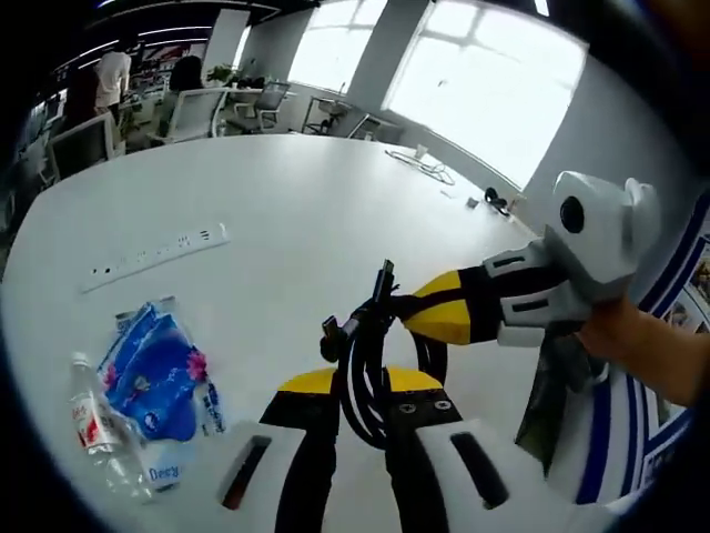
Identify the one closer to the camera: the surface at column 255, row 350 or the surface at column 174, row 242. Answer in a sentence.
Between the surface at column 255, row 350 and the surface at column 174, row 242, the one closer to the camera is the surface at column 255, row 350.
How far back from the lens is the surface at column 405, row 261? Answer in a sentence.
The surface at column 405, row 261 is at a depth of 47.4 centimeters.
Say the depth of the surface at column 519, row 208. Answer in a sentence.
The z-distance from the camera to the surface at column 519, row 208 is 125.3 centimeters.
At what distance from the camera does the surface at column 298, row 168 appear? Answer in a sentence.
The scene depth at the surface at column 298, row 168 is 63.6 centimeters.
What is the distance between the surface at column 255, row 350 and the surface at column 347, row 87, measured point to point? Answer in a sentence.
The vector from the surface at column 255, row 350 to the surface at column 347, row 87 has a length of 324.3 centimeters.
